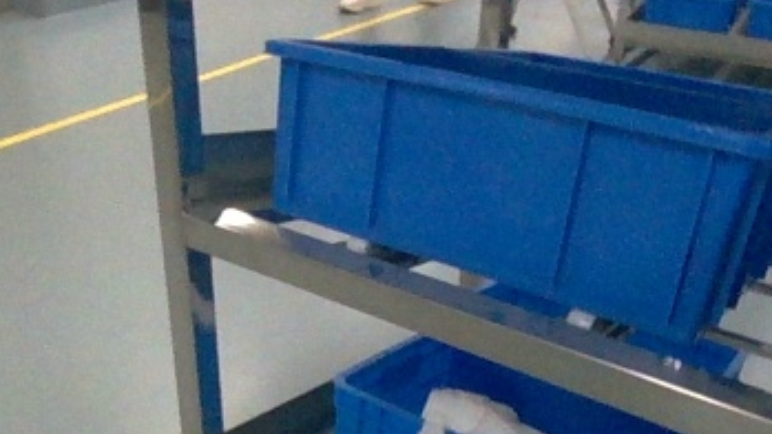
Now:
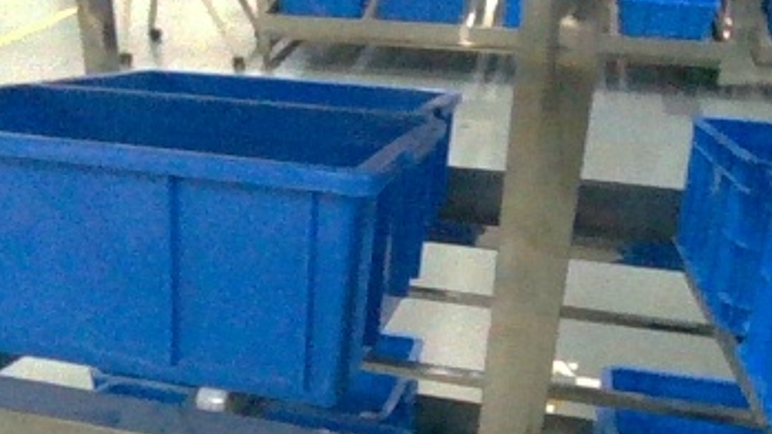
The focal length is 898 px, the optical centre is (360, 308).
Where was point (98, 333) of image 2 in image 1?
[496, 247]
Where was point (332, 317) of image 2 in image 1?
[708, 264]
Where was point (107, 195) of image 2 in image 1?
[530, 132]
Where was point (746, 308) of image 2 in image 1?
out of view
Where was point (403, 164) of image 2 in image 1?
out of view
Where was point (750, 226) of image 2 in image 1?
out of view
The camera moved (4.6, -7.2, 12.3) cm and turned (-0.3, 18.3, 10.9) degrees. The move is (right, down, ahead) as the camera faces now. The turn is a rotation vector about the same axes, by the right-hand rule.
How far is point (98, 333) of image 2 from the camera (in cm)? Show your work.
Same point in image 1: (496, 247)
Lens distortion: small
With the camera's turn undone = (496, 247) rotated by (0.3, -18.3, -10.9) degrees = (194, 245)
Disparity in x = 194 − 98 = 96 px
Pixels from centre = 194 − 360 = -166 px
Depth = (focal length × move right − pixels from centre × move ahead) / disparity = (898 × 4.6 − (-166) × 12.3) / 96 = (4130.8 − (-2041.8)) / 96 = 6172.6 / 96 = 64.3 cm
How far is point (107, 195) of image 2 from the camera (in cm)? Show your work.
Same point in image 1: (530, 132)
Lens distortion: small
With the camera's turn undone = (530, 132) rotated by (0.3, -18.3, -10.9) degrees = (205, 126)
Disparity in x = 205 − 107 = 98 px
Pixels from centre = 205 − 360 = -155 px
Depth = (focal length × move right − pixels from centre × move ahead) / disparity = (898 × 4.6 − (-155) × 12.3) / 98 = (4130.8 − (-1906.5)) / 98 = 6037.3 / 98 = 61.6 cm
